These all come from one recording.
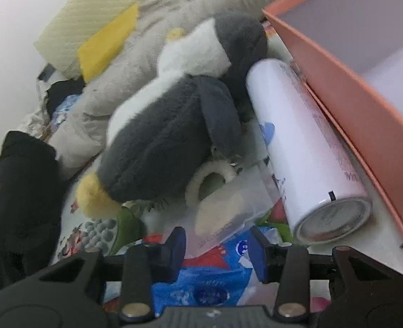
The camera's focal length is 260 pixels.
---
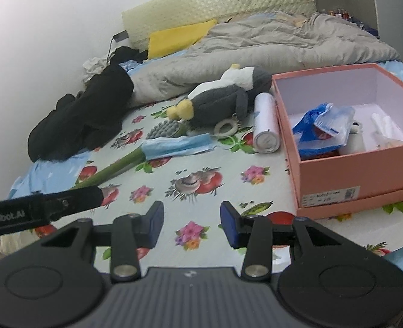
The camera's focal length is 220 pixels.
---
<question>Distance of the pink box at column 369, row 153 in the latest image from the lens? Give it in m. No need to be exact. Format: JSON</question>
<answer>{"estimate_m": 0.23}</answer>
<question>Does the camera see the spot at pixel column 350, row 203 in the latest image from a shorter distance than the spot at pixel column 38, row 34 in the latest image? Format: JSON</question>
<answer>{"estimate": true}</answer>
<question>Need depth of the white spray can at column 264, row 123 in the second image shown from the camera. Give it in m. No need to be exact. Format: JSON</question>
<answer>{"estimate_m": 0.47}</answer>
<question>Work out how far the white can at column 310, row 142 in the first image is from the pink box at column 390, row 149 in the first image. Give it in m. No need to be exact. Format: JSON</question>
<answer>{"estimate_m": 0.09}</answer>
